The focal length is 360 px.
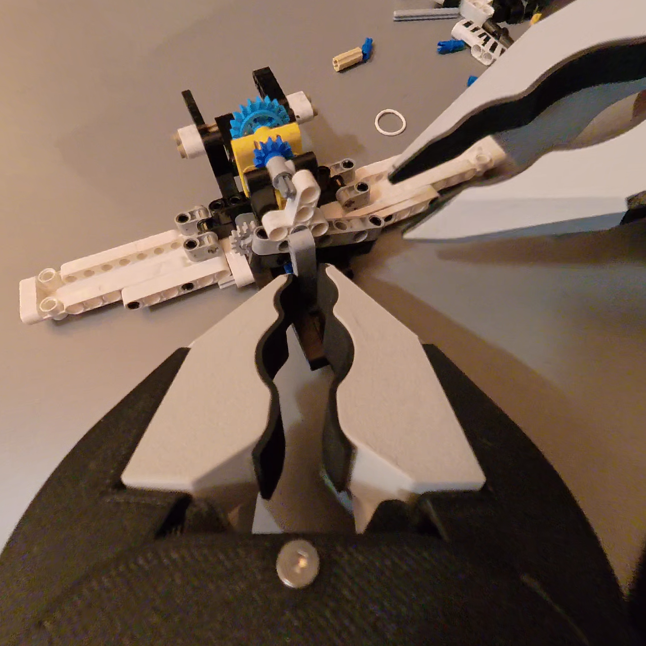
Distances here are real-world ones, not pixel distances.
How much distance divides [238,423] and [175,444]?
0.50 inches

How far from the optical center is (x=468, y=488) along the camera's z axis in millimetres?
66

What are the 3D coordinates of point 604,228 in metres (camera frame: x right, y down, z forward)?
(0.084, -0.029, 0.114)

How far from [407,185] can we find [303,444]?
129 millimetres

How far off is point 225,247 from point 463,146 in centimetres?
10.2

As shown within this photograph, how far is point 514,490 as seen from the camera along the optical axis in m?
0.07

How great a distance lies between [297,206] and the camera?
117 millimetres

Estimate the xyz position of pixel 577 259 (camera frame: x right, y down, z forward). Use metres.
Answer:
(0.121, -0.030, 0.180)

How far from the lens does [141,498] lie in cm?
6.1

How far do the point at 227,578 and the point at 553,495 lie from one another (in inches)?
2.18

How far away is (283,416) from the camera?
0.15 m

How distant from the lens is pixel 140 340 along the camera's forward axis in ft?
0.52

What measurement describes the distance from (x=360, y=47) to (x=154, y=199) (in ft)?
0.50

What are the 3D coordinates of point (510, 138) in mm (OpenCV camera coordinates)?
(74, -74, 148)

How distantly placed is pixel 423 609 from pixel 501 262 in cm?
16.2

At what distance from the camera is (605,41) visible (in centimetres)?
11.0

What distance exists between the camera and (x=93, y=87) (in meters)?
0.20

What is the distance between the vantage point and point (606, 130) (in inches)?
8.06
